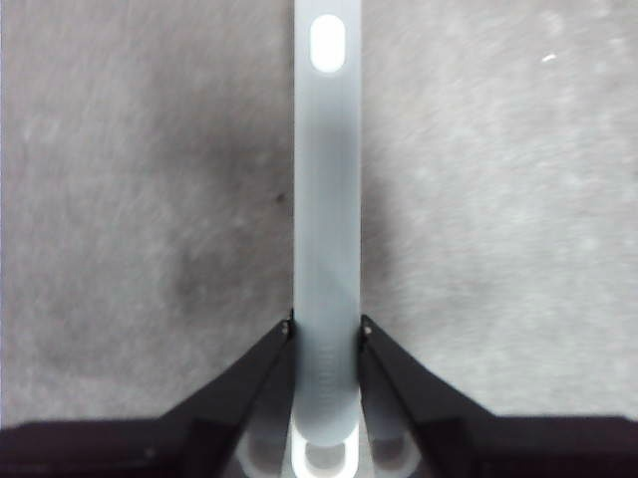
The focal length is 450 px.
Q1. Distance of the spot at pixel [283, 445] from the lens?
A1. approx. 11.3 centimetres

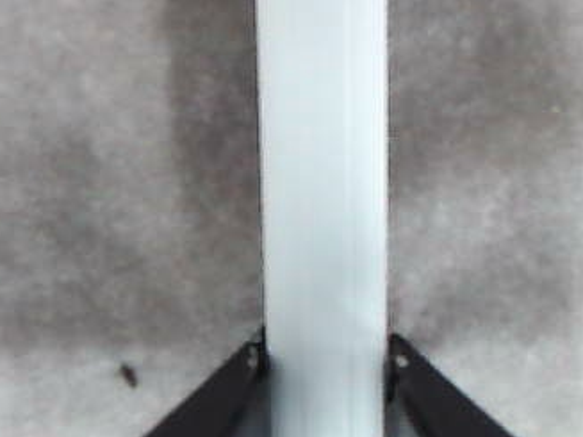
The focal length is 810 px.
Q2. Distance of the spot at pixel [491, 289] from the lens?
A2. approx. 13.4 centimetres

